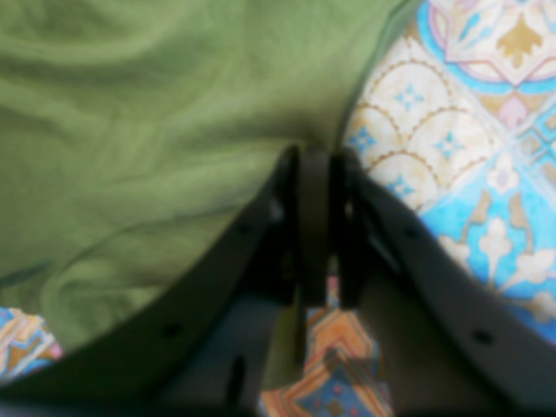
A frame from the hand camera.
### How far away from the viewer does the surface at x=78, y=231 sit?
7.9 in from the camera.

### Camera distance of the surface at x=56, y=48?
Somewhere near 8.0 in.

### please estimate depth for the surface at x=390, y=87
I'd say 6.6 in.

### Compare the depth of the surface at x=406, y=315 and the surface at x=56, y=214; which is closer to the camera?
Closer: the surface at x=406, y=315

